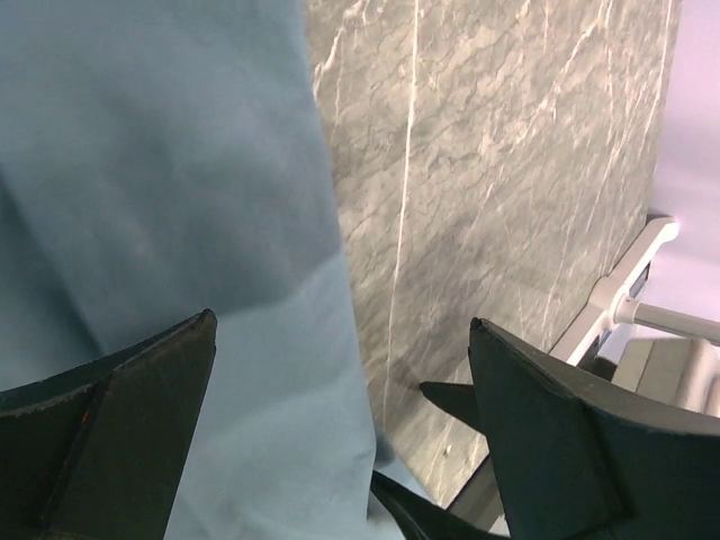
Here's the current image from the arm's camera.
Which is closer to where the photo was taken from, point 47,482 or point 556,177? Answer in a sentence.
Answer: Comparing how far point 47,482 and point 556,177 are from the camera, the nearer is point 47,482.
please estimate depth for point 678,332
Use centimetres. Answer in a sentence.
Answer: The distance from the camera to point 678,332 comes out to 44.8 cm.
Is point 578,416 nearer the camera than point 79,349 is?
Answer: Yes.
